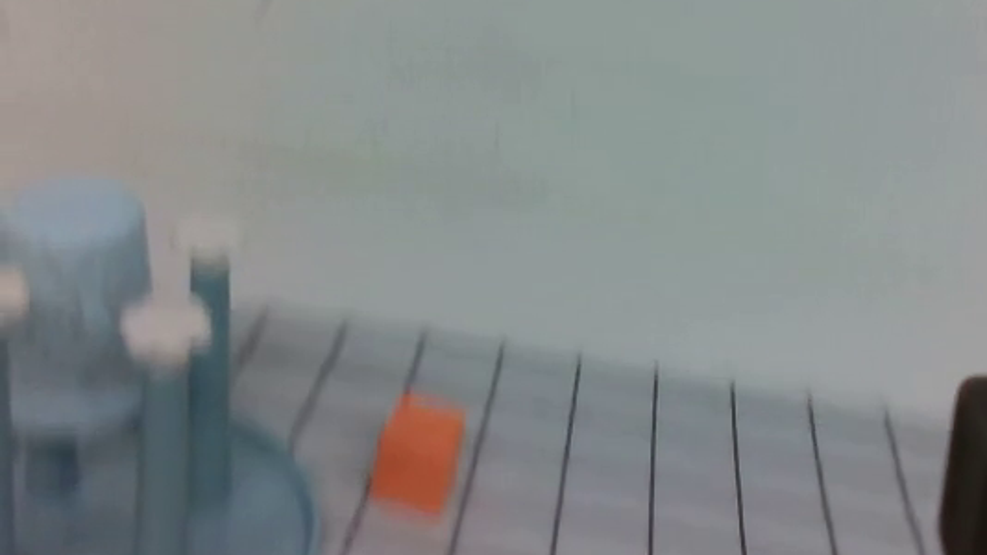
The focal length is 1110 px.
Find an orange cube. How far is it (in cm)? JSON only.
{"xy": [416, 459], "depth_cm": 54.6}
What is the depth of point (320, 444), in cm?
58.2
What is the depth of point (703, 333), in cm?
68.4
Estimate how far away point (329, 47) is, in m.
0.618
